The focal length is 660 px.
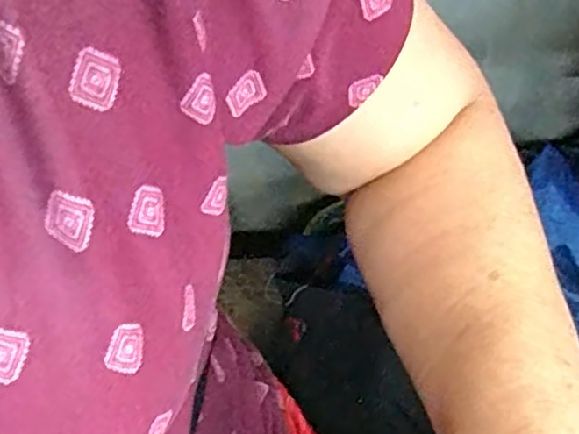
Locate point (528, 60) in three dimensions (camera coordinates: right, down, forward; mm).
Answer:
(209, -137, 567)

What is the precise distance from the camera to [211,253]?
9.00 inches

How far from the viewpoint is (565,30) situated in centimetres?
53.2

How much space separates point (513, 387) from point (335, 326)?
0.275m

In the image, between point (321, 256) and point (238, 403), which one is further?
point (321, 256)

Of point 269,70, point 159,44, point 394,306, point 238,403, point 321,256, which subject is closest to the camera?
point 159,44

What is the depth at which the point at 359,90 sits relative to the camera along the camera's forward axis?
0.225m

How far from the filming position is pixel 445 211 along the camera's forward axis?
26.3 centimetres

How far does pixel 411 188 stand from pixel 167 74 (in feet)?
0.430

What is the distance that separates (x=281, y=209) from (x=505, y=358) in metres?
0.550

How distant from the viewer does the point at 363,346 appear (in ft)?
1.559

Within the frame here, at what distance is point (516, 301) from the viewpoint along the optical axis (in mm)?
238

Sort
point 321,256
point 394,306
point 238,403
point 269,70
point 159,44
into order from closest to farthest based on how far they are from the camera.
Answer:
point 159,44
point 269,70
point 394,306
point 238,403
point 321,256

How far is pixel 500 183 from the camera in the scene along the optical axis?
0.266 metres

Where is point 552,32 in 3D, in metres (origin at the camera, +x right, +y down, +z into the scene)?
(0.218, -0.154, 0.537)

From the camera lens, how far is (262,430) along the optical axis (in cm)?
40.1

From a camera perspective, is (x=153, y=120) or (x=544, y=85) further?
(x=544, y=85)

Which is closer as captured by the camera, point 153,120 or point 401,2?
point 153,120

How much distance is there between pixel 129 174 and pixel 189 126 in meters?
0.022

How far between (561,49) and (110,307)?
49.3cm

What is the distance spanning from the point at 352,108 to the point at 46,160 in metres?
0.113

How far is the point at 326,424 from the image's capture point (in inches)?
19.38

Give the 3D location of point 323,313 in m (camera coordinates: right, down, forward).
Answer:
(0.025, 0.072, 0.498)
